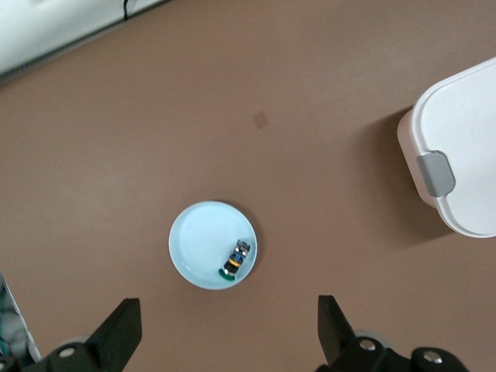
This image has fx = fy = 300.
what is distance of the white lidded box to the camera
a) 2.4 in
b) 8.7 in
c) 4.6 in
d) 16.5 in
d
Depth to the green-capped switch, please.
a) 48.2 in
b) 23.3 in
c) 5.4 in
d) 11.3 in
b
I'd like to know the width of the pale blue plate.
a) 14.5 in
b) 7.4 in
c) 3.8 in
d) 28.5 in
b
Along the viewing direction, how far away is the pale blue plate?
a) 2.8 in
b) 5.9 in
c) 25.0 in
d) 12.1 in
c
